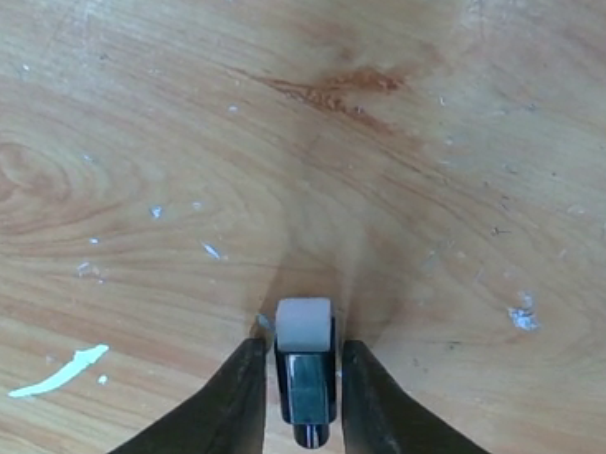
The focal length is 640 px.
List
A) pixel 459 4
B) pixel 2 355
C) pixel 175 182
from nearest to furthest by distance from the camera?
pixel 459 4 → pixel 175 182 → pixel 2 355

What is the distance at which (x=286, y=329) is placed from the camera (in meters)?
0.137

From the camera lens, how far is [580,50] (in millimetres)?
110

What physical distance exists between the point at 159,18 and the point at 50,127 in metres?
0.031

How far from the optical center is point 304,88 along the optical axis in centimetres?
11.6

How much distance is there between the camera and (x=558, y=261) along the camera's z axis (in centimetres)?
13.3

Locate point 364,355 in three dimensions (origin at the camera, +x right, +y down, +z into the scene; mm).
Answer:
(13, 27, 131)

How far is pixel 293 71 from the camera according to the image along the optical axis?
0.114 m

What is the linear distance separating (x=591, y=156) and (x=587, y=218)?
1.4 centimetres

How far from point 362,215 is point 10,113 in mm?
69

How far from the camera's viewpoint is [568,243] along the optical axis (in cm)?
13.0

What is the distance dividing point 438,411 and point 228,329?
2.25 inches

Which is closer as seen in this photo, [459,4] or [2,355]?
[459,4]

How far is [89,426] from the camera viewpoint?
16.8cm

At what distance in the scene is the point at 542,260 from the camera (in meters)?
0.132

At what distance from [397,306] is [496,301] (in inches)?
0.85

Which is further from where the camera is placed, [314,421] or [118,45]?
[314,421]

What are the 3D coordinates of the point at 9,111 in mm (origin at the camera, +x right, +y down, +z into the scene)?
(-55, -21, 121)

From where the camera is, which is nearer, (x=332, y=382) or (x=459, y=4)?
(x=459, y=4)

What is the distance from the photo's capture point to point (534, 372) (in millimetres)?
150

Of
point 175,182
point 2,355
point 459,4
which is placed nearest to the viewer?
point 459,4

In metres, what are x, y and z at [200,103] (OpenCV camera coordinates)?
(-0.018, -0.022, 0.118)
